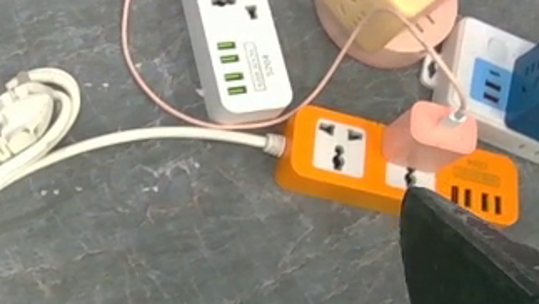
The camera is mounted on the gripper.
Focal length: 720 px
To drag the orange socket strip at (332, 166) away from the pink plug at (431, 134), should I pull it rightward in the picture?
A) no B) yes
A

To close the gap between the white socket strip at (244, 82) and the pink plug at (431, 134) by moving only the pink plug at (431, 134), which way should the arm slide it in the image, left or right?
A) right B) left
B

To wedge a folded napkin into the gap between the white socket strip at (244, 82) and the orange socket strip at (332, 166), which side of the orange socket strip at (332, 166) should it go against, from the camera's view: left or right?
A) right B) left
B

